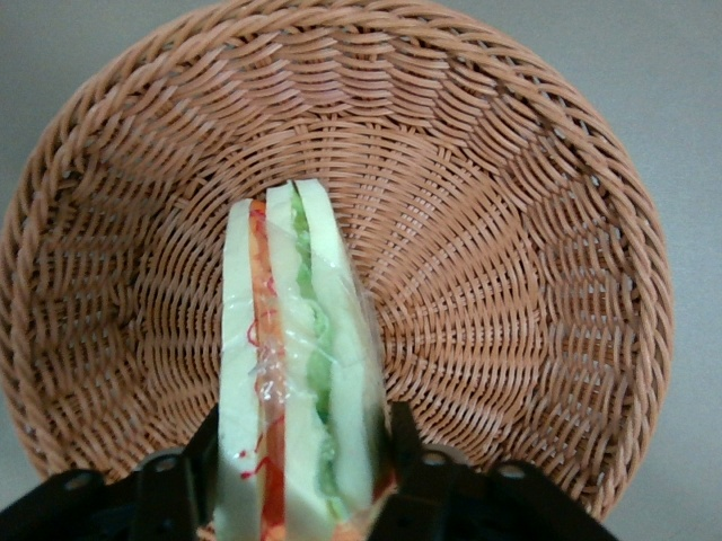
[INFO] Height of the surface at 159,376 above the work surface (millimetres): 15
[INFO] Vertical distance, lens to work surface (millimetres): 233
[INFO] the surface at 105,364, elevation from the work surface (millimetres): 27
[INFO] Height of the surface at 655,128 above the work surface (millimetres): 0
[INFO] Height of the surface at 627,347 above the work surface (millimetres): 49
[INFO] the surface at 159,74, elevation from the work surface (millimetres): 56
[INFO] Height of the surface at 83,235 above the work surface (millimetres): 39
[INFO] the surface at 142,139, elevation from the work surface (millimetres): 39
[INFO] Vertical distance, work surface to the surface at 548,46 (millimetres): 0
